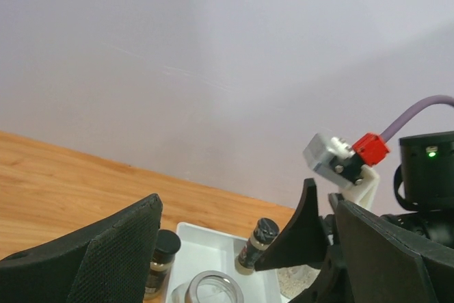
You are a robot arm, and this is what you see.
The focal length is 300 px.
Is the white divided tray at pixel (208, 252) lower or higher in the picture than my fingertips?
Lower.
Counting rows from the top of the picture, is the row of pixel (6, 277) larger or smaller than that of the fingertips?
Larger.
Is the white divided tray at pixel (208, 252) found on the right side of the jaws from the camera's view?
No.
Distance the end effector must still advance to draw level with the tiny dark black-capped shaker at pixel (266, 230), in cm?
14.9 cm.
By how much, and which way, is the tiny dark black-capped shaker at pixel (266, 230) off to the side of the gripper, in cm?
Right by 2.0 cm.
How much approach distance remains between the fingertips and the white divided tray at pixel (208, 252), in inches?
5.6 in.
